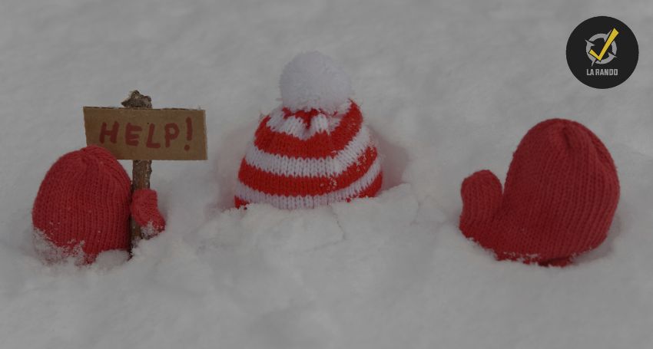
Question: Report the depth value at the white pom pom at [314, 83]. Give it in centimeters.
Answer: 82.1 cm

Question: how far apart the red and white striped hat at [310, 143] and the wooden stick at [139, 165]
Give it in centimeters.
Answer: 13.7 cm

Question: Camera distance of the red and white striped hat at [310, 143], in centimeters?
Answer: 82.2 cm

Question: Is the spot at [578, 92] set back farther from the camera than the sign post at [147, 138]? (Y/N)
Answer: Y

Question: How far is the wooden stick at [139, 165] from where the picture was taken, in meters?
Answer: 0.833 m

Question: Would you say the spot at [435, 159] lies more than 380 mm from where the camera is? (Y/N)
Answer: Y

